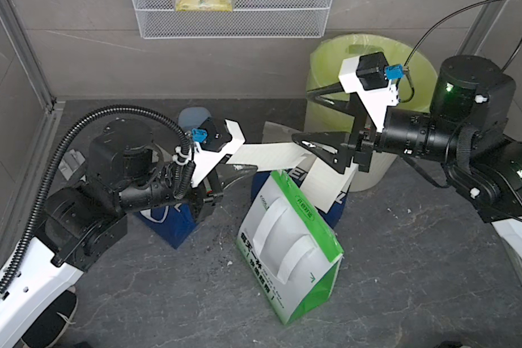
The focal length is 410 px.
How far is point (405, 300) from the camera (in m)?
0.859
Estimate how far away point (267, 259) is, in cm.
80.3
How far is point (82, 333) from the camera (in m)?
0.821
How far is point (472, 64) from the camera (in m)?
0.441
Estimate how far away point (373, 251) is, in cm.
93.2
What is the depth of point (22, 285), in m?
0.416
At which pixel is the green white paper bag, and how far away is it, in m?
(294, 255), 0.685 m
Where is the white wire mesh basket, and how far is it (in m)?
(262, 4), 0.902 m
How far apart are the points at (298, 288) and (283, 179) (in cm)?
19.4
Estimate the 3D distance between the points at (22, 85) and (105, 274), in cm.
61.0
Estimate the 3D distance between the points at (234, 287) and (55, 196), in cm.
52.7
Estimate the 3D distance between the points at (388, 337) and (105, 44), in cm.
96.7
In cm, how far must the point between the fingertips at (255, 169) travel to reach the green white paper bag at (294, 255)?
19.6
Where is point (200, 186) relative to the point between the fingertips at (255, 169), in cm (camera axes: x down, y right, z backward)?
1.5, -7.3, 7.6
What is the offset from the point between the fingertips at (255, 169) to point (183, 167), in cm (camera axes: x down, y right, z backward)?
-0.7, -9.6, 6.0
